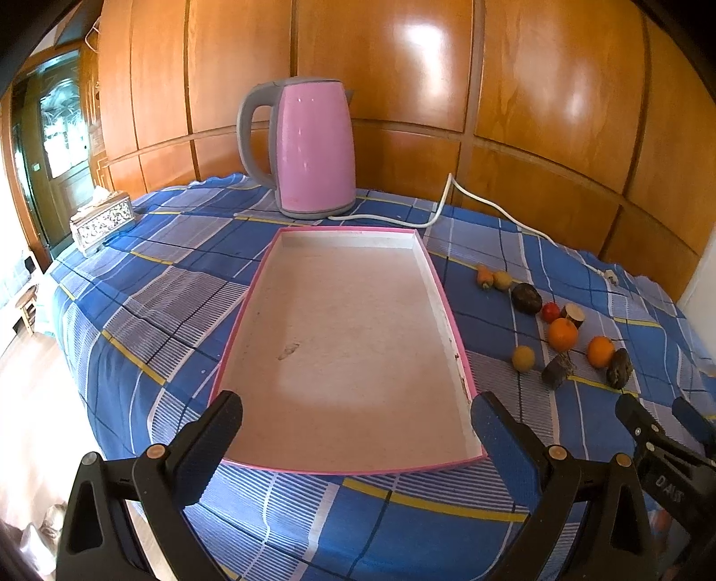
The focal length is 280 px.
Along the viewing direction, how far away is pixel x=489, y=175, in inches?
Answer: Around 17.6 in.
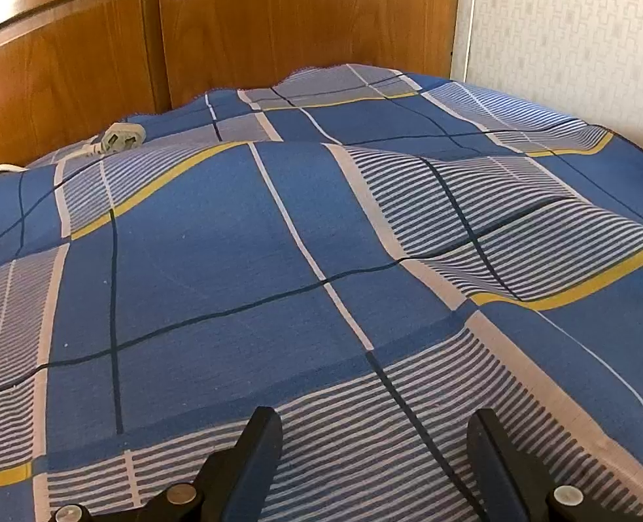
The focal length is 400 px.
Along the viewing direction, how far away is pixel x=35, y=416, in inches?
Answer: Around 4.6 in.
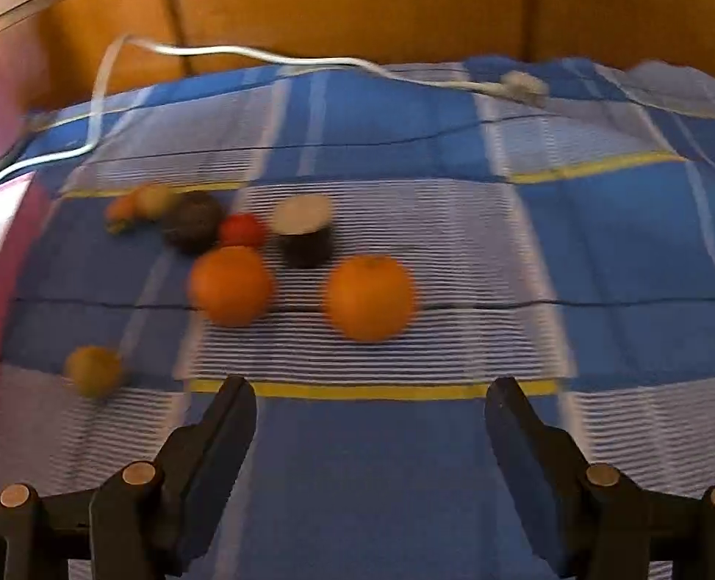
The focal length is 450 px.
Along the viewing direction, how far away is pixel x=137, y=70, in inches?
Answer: Around 17.3 in.
